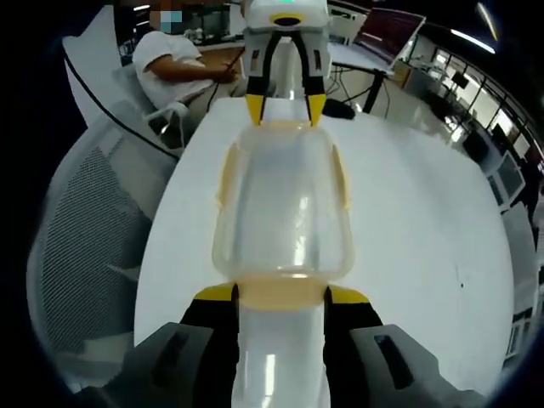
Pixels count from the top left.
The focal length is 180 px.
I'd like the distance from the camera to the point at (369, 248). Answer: 23.5 centimetres
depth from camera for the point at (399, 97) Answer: 249.3 centimetres
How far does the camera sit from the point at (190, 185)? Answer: 27.4 centimetres
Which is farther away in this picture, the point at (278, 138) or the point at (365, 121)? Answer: The point at (365, 121)
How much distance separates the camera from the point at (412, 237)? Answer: 24.6 centimetres
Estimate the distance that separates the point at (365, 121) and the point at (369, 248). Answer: 35.5 centimetres
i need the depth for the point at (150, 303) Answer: 17.5 centimetres
